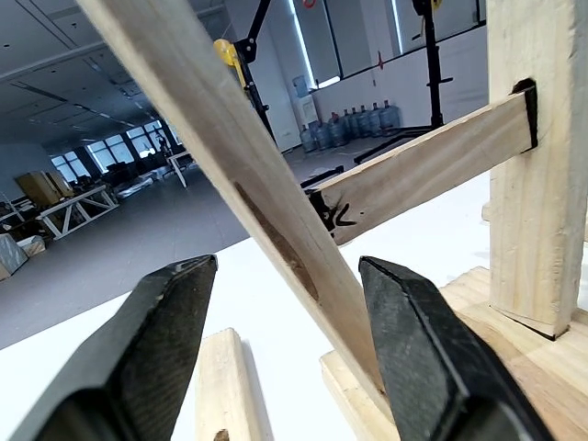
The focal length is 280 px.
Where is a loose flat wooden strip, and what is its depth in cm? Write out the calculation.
Location: (229, 386)
Edge pixels: (196, 386), (250, 384)
Size in pixels = √((250 - 196)² + (386 - 384)²) = 54 px
Physical size ≈ 4.1 cm
Distance = focal length · physical size / size in pixels = 280 · 4.1 / 54 = 21.3 cm
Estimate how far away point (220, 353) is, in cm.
23.1
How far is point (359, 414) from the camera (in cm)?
15.5
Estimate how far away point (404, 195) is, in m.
0.118
